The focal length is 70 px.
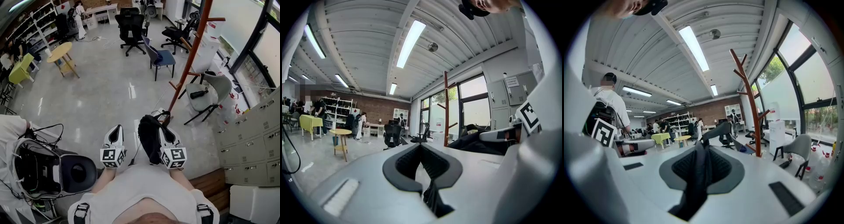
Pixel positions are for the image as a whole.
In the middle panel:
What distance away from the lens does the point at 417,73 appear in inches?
94.44

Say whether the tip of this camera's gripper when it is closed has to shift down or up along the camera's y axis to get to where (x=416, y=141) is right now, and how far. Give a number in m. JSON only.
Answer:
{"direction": "down", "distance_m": 1.066}

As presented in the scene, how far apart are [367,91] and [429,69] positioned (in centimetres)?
422.9

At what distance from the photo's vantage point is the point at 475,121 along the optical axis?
1.59m

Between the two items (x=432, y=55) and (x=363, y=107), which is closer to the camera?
(x=432, y=55)

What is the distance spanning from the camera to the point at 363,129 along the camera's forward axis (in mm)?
3089

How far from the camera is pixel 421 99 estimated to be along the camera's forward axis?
14.639 ft

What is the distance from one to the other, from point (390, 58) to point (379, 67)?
89.2 centimetres

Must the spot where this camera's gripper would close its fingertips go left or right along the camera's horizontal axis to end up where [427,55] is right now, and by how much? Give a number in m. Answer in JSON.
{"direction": "right", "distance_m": 0.187}

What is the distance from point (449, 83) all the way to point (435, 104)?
1338mm

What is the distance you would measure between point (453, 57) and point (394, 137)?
299.3cm

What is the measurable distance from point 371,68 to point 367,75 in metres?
0.59

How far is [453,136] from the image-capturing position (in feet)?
7.25

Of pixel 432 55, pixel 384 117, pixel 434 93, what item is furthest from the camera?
pixel 384 117

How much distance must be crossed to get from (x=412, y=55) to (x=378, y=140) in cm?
406.8

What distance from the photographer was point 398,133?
6.355 feet

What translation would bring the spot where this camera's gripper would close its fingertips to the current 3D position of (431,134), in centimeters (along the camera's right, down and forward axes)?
(52.5, 114.7, 316.3)

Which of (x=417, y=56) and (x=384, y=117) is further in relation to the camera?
(x=384, y=117)

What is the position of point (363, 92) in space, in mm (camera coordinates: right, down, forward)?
(-3863, -1275, 3574)

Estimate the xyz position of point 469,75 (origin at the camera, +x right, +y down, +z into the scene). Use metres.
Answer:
(1.618, -1.175, 1.742)

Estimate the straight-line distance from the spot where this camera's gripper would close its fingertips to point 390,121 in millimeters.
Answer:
2016

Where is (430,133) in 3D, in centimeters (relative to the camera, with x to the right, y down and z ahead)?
(51.6, 116.8, 331.7)

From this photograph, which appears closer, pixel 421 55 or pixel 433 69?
pixel 421 55

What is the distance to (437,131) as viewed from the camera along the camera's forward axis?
2076mm

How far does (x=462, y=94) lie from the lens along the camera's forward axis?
2.10 meters

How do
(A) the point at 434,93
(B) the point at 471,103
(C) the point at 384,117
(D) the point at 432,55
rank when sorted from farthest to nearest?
(C) the point at 384,117 → (A) the point at 434,93 → (B) the point at 471,103 → (D) the point at 432,55

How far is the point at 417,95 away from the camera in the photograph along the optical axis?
4346 millimetres
